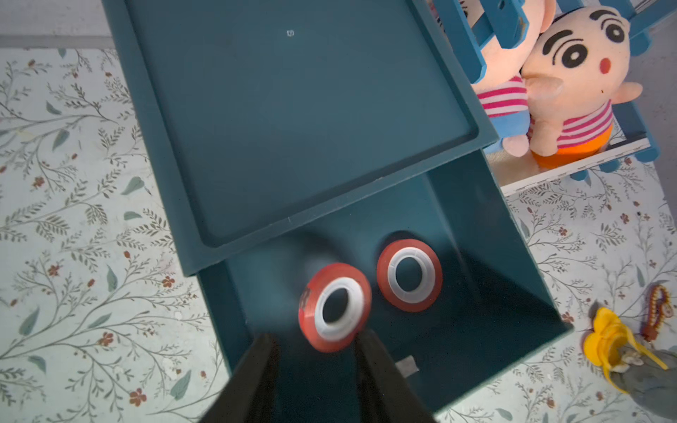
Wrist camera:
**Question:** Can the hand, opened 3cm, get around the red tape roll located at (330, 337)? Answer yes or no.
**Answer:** No.

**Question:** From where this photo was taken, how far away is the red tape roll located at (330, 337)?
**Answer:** 15.7cm.

